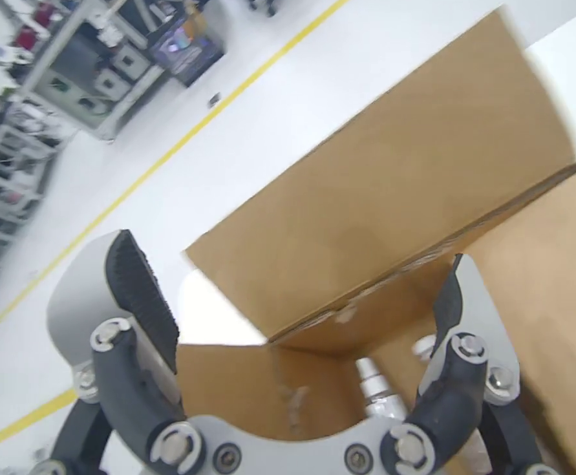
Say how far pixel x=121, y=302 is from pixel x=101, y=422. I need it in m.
The distance from pixel x=121, y=302 to pixel x=101, y=422 is 0.031 m.
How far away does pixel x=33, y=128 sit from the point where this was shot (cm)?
The range from the camera to pixel x=33, y=128 is 445.7 cm.
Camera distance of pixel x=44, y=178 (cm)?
In this image, the depth of pixel x=44, y=178 is roughly 415.0 cm.
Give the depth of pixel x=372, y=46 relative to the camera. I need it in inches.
The distance from the camera to pixel x=372, y=46 is 62.0 in.
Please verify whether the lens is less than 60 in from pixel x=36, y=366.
No.
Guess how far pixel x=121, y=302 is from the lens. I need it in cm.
In camera coordinates, pixel x=121, y=302 has a depth of 8.7 cm.
